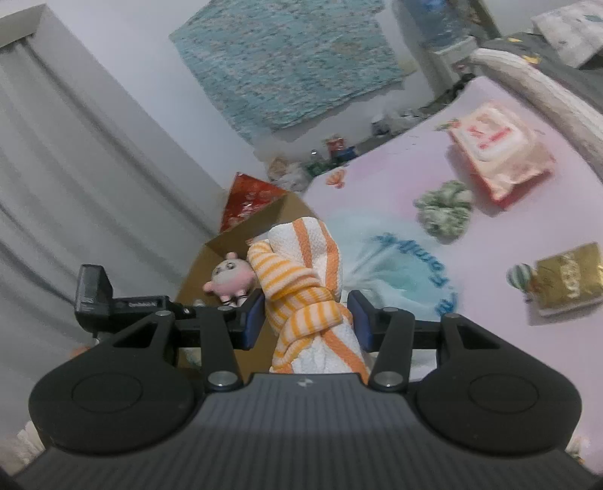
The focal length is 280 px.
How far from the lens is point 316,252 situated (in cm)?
14.3

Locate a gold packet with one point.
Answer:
[569,279]

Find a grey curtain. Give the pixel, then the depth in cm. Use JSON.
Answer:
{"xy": [75, 170], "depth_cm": 118.9}

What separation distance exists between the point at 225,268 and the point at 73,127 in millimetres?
1568

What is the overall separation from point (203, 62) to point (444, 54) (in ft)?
5.13

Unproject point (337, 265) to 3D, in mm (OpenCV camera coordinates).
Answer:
(17, 18, 140)

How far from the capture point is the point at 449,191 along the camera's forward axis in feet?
1.19

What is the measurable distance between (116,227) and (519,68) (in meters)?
1.78

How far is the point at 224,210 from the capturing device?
1673 mm

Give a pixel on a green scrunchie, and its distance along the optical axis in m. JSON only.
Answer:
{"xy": [447, 211], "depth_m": 0.358}

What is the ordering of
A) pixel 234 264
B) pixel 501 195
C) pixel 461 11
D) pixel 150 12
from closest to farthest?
pixel 501 195 < pixel 234 264 < pixel 461 11 < pixel 150 12

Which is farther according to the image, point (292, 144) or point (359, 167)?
point (292, 144)

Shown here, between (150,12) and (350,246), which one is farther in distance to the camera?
(150,12)

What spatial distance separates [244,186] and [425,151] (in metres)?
1.30

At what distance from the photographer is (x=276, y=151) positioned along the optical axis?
6.748 feet

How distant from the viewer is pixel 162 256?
5.009ft

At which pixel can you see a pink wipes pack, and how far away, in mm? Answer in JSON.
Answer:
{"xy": [498, 151], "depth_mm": 310}

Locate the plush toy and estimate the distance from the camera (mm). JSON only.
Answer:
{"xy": [230, 277], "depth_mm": 568}

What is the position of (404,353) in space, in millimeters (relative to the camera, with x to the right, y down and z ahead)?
(26, 32, 65)

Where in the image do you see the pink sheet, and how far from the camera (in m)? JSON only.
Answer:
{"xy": [377, 181], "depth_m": 0.579}

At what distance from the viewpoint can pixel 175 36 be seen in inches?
59.45

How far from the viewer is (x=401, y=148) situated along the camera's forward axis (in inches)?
23.65

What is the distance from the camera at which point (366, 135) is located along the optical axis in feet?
6.22
